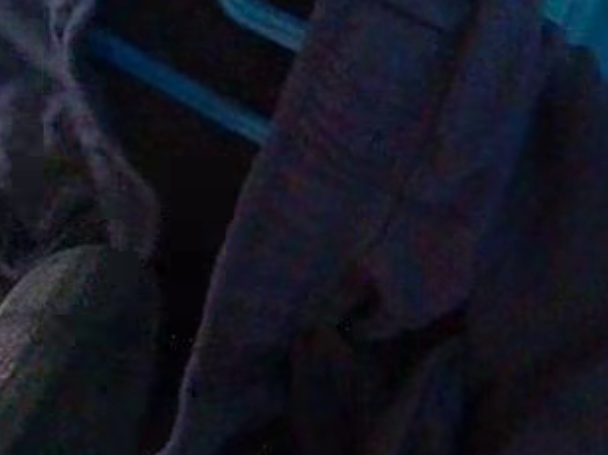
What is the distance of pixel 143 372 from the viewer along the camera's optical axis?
0.093 meters

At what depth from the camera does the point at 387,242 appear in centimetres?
20.0

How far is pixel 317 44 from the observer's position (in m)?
0.188

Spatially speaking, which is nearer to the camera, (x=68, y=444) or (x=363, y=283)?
(x=68, y=444)

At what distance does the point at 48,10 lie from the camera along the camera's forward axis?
230 mm

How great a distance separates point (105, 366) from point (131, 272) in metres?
0.013

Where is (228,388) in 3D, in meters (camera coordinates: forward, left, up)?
(0.221, 0.020, -0.044)

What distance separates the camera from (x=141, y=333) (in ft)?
0.301

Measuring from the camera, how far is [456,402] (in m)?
0.221

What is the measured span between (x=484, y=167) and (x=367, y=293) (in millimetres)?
46

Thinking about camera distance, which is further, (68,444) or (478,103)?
(478,103)

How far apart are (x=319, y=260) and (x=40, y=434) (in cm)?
13.7

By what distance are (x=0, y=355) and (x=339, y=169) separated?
126mm

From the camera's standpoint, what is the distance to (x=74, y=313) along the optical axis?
0.078 meters

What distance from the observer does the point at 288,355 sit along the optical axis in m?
0.222

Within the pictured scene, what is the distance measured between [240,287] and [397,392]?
55mm

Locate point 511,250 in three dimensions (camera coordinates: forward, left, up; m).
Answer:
(0.205, -0.054, -0.006)

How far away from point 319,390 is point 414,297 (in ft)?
0.143

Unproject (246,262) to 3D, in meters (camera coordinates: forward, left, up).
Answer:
(0.200, 0.014, -0.009)

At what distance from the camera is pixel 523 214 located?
0.203 metres
